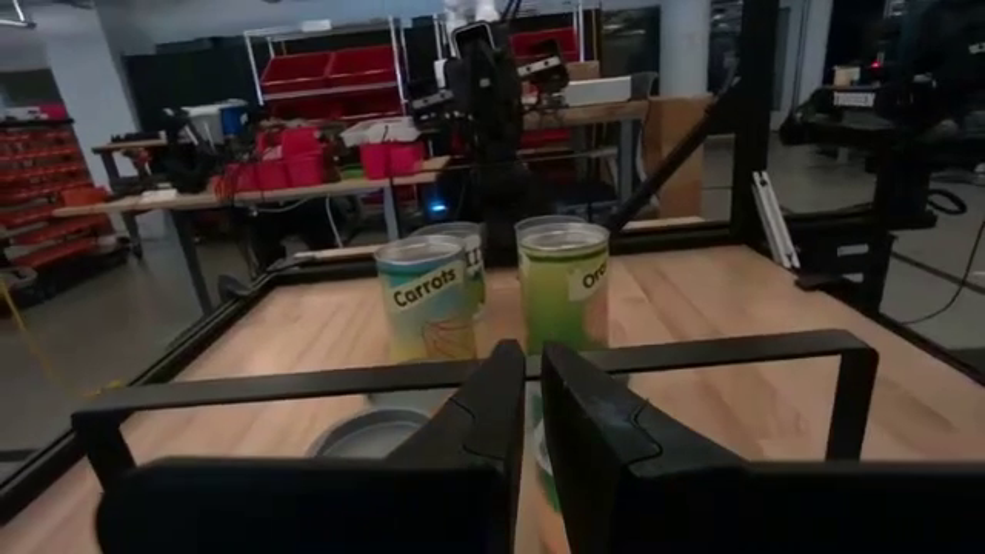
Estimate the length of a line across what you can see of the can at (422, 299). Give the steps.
True size ~ 5.6 cm
Endpoints: (386, 304), (465, 294)
Apparent size = sqrt((465 - 386)**2 + (304 - 294)**2) = 80 px
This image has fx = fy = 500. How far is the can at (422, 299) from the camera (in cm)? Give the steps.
Depth = focal length * true size / apparent size = 500 * 5.6 / 80 = 35.0 cm
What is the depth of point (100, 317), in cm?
327.0
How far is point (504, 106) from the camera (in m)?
0.57
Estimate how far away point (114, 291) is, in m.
3.77
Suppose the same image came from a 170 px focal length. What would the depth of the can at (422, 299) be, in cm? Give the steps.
Depth = focal length * true size / apparent size = 170 * 5.6 / 80 = 11.9 cm
